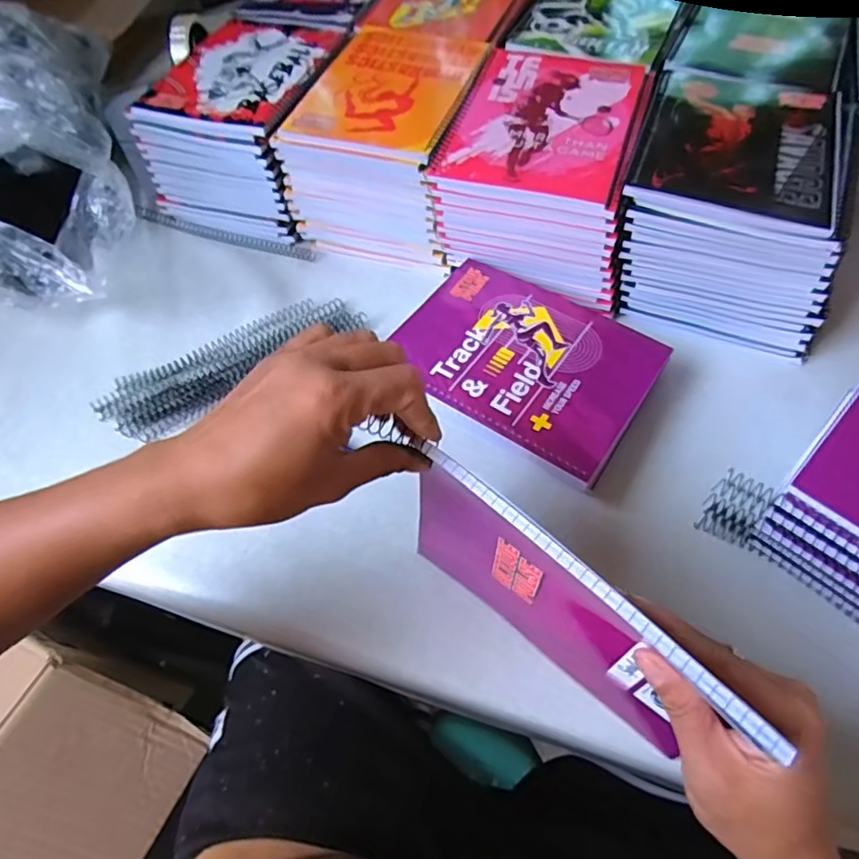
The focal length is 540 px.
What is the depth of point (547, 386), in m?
0.43
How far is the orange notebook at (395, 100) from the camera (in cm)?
51.7
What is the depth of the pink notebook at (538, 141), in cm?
47.6
